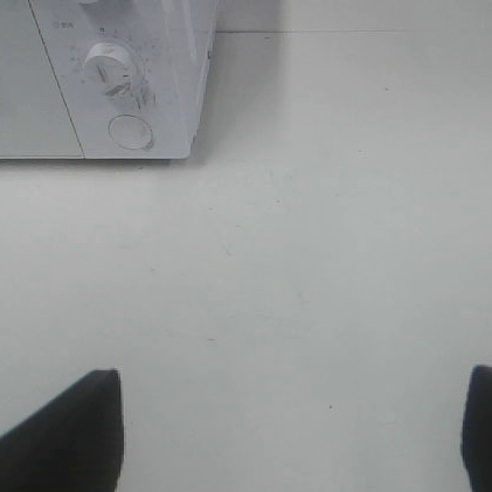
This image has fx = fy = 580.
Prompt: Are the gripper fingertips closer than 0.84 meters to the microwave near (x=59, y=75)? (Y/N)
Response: Y.

